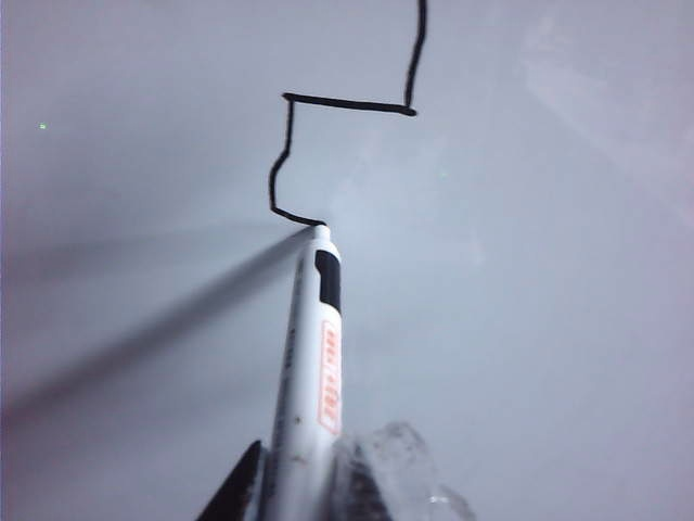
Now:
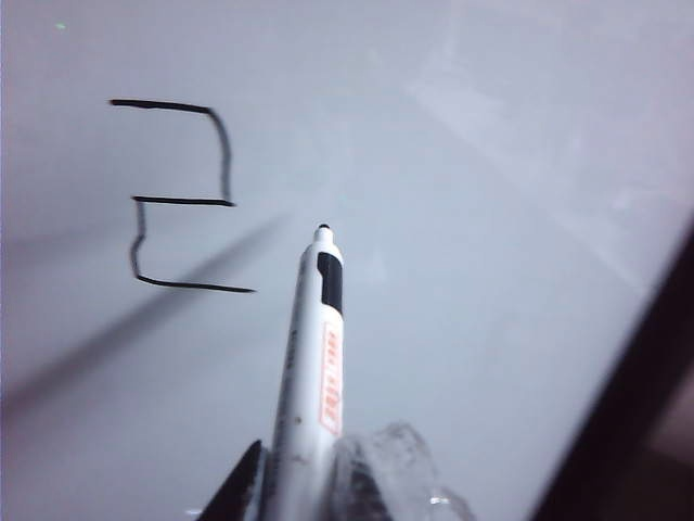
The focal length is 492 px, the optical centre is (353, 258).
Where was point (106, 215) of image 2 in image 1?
[244, 120]
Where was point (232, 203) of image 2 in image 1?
[413, 110]
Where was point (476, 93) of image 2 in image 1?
out of view
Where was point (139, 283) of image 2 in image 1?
[275, 218]
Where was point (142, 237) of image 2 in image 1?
[286, 153]
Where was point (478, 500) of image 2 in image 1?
out of view
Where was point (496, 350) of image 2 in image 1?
out of view
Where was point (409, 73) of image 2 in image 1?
out of view
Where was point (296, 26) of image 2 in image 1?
out of view
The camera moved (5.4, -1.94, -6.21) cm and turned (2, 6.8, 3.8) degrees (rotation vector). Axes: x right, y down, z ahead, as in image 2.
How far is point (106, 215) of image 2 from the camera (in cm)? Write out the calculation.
Match in image 1: (244, 120)
Lens distortion: small
With the camera's turn undone = (244, 120) rotated by (-2, -6.8, -3.8) degrees = (173, 144)
Shift in y = 144 − 215 = -71 px
Pixels from centre = 144 − 258 = -114 px
Depth = (focal length × move down − pixels from centre × move ahead) ÷ shift = (492 × (-1.94) − (-114) × (-6.21)) ÷ (-71) = (-954.48 − 707.94) ÷ (-71) = -1662.42 ÷ (-71) = 23.4 cm
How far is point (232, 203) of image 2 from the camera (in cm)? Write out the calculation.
Match in image 1: (413, 110)
Lens distortion: small
With the camera's turn undone = (413, 110) rotated by (-2, -6.8, -3.8) degrees = (345, 128)
Shift in x = 345 − 232 = 113 px
Pixels from centre = 345 − 353 = -8 px
Depth = (focal length × move right − pixels from centre × move ahead) ÷ shift = (492 × 5.4 − (-8) × (-6.21)) ÷ 113 = (2656.8 − 49.68) ÷ 113 = 2607.12 ÷ 113 = 23.1 cm
